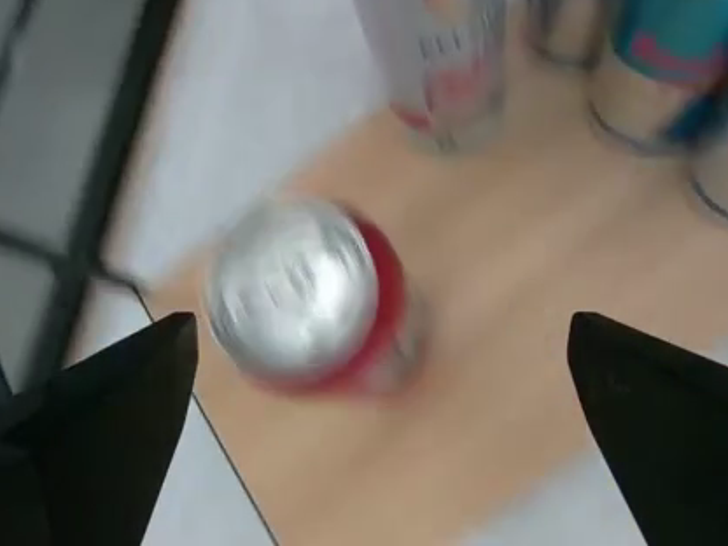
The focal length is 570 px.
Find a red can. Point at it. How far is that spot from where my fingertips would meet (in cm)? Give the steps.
Where the fingertips would meet: pixel (378, 336), depth ~ 11.0 cm
Red can: pixel (307, 301), depth ~ 16.2 cm
Ahead = object depth - fingertip depth = 16.2 - 11.0 = 5.2 cm
Right of the fingertips ~ -1.5 cm
Down from the fingertips ~ -0.1 cm
Total distance = sqrt(ahead**2 + right**2 + down**2) = sqrt(5.2**2 + (-1.5)**2 + (-0.1)**2) = 5.4 cm
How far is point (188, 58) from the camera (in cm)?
42.2
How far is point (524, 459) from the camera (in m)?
0.237
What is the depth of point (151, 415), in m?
0.087
